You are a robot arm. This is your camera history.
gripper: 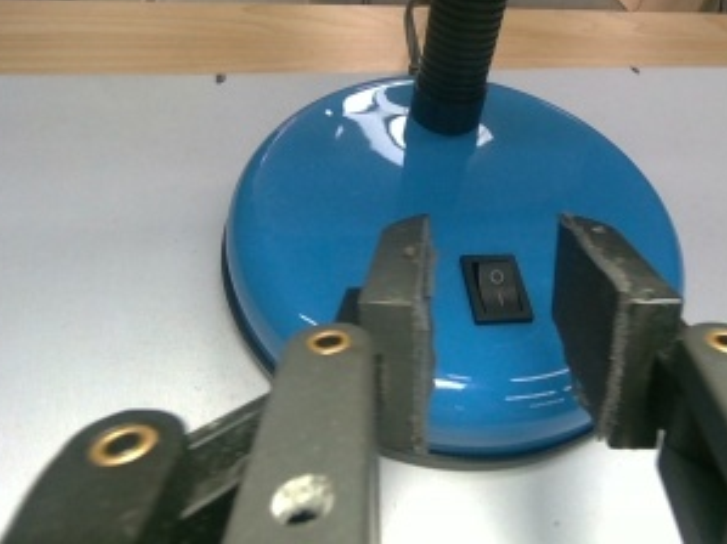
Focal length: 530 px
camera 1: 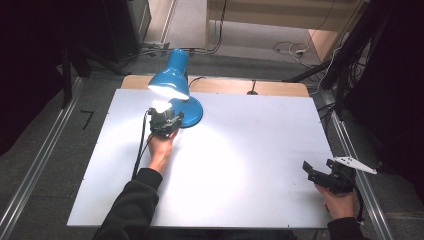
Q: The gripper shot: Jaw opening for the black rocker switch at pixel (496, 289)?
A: 1.4 cm
